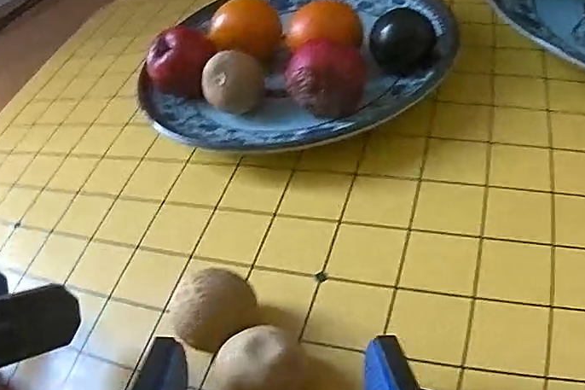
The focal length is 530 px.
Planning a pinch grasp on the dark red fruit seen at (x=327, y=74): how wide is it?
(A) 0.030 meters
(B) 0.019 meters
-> A
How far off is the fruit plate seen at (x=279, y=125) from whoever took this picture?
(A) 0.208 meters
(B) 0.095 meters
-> A
